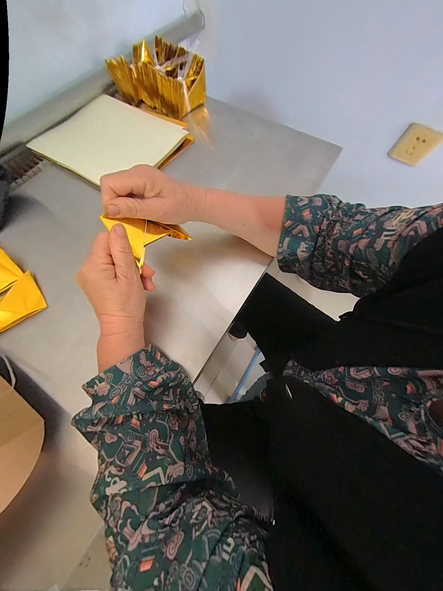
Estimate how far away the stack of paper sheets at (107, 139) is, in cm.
43.5
